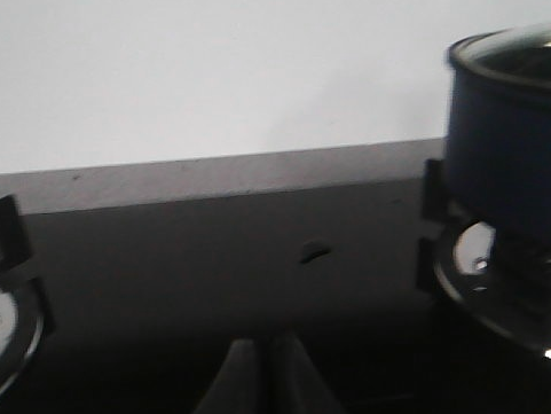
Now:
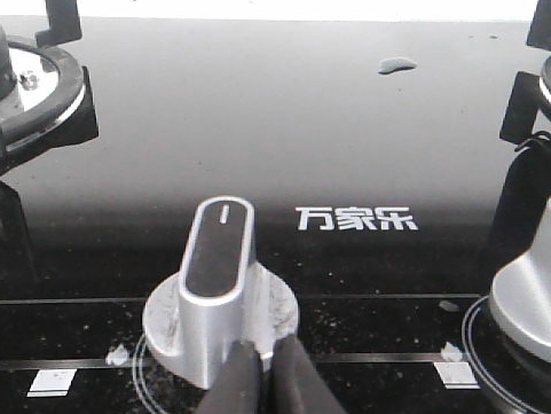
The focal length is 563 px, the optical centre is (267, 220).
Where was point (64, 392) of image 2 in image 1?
out of view
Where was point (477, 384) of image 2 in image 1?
out of view
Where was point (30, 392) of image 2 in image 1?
out of view
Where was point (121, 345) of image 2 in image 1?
out of view
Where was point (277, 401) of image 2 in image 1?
on the gripper
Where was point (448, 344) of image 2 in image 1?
out of view
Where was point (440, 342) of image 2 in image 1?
out of view
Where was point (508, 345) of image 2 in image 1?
out of view
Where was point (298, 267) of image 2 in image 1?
out of view
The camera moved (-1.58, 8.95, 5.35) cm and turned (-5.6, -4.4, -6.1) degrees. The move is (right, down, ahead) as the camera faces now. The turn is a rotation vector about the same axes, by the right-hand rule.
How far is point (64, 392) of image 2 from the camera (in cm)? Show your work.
Same point in image 1: out of view, so can't triangulate
Depth by eye ≈ 16.1 cm
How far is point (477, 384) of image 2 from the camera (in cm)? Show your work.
Same point in image 1: out of view, so can't triangulate
Depth by eye ≈ 16.6 cm
